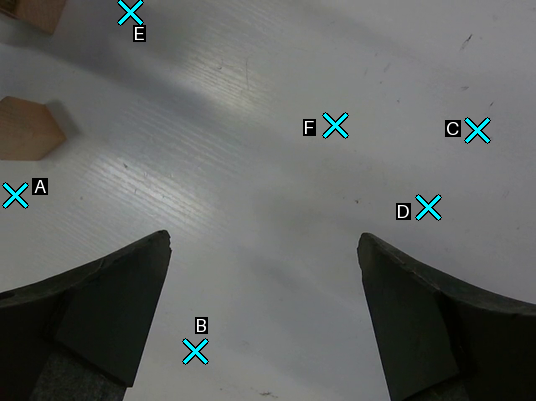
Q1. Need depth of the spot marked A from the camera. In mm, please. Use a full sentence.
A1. In camera coordinates, the spot marked A has a depth of 242 millimetres.

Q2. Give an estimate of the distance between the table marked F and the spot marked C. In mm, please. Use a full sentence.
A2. The table marked F and the spot marked C sit about 91 millimetres from each other.

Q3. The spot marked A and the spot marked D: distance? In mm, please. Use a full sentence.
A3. Measured point to point, the spot marked A and the spot marked D are 296 millimetres apart.

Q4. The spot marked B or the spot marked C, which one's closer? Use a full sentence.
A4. Between the spot marked B and the spot marked C, the nearer to the camera turns out to be the spot marked C.

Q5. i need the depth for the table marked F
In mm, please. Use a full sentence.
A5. The camera depth at the table marked F is 218 millimetres.

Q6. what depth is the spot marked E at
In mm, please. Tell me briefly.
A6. The spot marked E sits 221 millimetres from the camera.

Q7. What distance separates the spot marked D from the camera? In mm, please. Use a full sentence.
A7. The range from the camera to the spot marked D is 218 millimetres.

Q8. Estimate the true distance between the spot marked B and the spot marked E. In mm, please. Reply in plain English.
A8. Straight-line distance, the spot marked B to the spot marked E: 244 millimetres.

